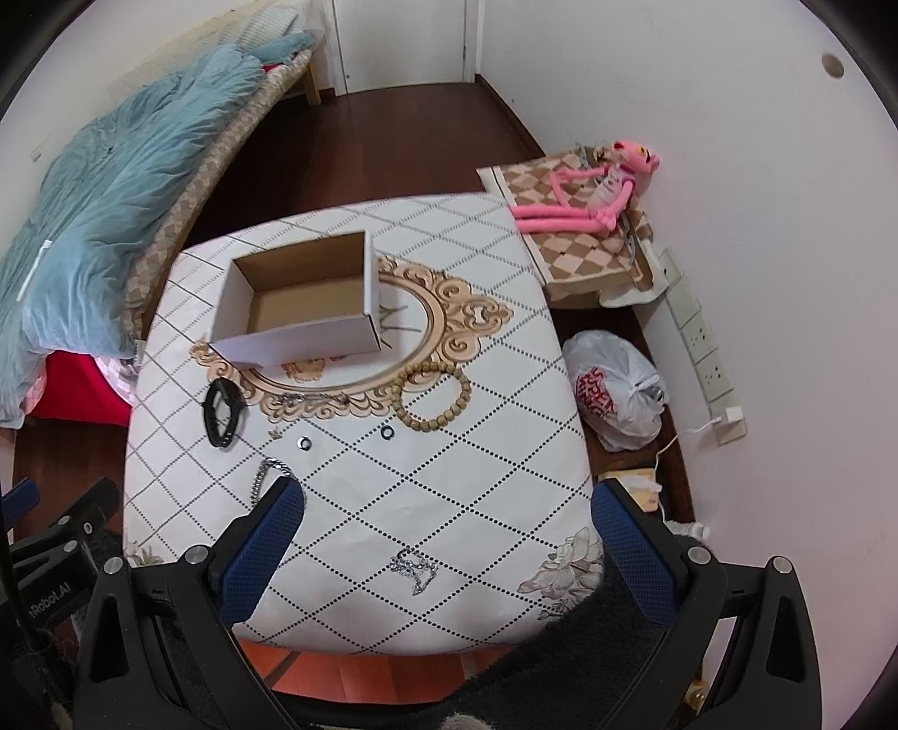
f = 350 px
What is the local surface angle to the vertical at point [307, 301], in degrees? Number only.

89

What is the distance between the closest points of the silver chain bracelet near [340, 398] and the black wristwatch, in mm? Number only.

35

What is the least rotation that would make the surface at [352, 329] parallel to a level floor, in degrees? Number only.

89

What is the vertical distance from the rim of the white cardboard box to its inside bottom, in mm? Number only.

71

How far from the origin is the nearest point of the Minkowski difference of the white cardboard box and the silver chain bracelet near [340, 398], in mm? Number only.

33

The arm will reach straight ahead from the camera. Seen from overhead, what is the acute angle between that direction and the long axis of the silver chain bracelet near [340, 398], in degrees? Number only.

87

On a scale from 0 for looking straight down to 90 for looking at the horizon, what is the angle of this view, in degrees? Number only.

26

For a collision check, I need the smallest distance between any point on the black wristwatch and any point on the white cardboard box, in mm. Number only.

18

